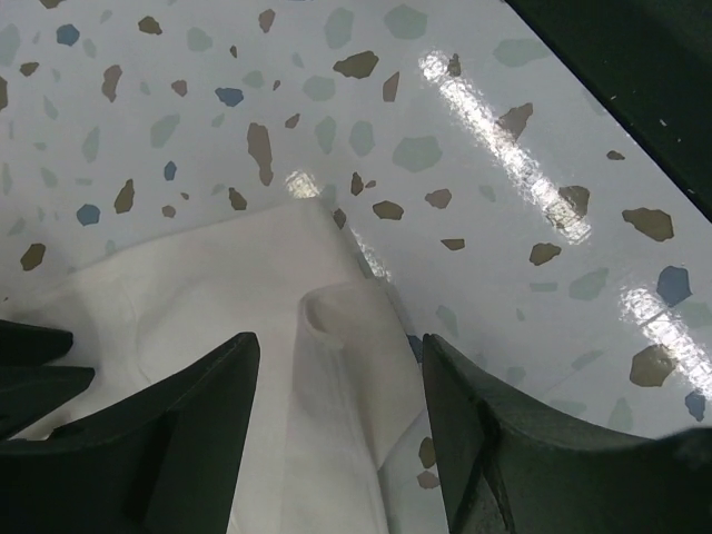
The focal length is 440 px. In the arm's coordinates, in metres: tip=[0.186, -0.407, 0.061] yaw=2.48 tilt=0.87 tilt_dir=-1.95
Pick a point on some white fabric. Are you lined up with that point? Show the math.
White fabric: at (151, 308)
Spot straight below the gripper: (377, 323)
Error right in the image ≈ -0.121 m
Error up in the image ≈ 0.002 m
Image right, in the arm's axes = (cos(yaw), sin(yaw)) = (cos(2.48), sin(2.48)) = (-0.789, 0.614)
Image up, in the arm's axes = (-sin(yaw), cos(yaw)) = (-0.614, -0.789)
Move = error right × image right + error up × image up = -0.121 × (-0.789, 0.614) + 0.002 × (-0.614, -0.789) = (0.094, -0.076) m
Goal = tip + move = (0.186, -0.407) + (0.094, -0.076) = (0.280, -0.483) m
Distance to move = √(0.094² + (-0.076)²) = 0.121 m
Lined up (within 0.02 m)? 0.121 ≥ 0.02, so no
